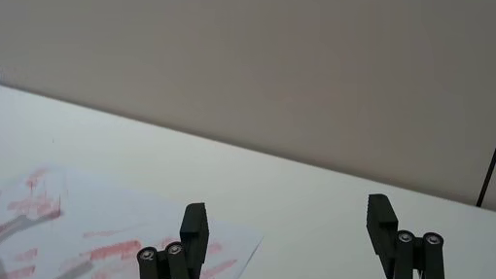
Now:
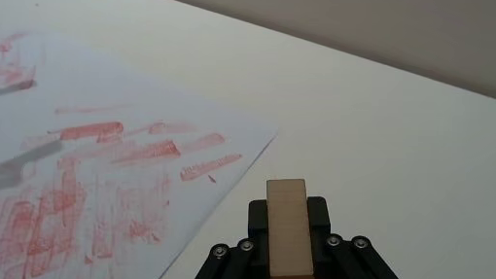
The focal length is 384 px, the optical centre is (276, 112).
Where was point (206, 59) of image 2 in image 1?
[200, 180]
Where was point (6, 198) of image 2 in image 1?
out of view
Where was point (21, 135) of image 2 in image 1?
[58, 259]
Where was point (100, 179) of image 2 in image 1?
out of view
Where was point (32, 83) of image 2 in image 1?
[60, 212]
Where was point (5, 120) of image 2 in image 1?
[42, 246]
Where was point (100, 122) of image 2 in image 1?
[121, 242]
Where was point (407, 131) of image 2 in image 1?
[362, 227]
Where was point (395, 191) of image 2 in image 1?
[357, 277]
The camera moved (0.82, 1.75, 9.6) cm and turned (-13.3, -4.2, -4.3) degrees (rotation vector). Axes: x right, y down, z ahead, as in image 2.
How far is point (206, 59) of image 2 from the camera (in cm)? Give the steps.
Match in image 1: (200, 180)
Lens distortion: small
With the camera's turn undone = (200, 180) rotated by (13.3, 4.2, 4.3) degrees = (228, 85)
Disparity in y = 85 - 59 = 26 px
Pixels from centre = 85 - 112 = -27 px
Depth = (focal length * move down - pixels from centre * move ahead) / disparity = (384 * 1.75 - (-27) * 9.6) / 26 = (672 - (-259.2)) / 26 = 931.2 / 26 = 35.8 cm
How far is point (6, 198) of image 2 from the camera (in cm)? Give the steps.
Match in image 1: out of view, so can't triangulate
Depth by eye: about 22.7 cm
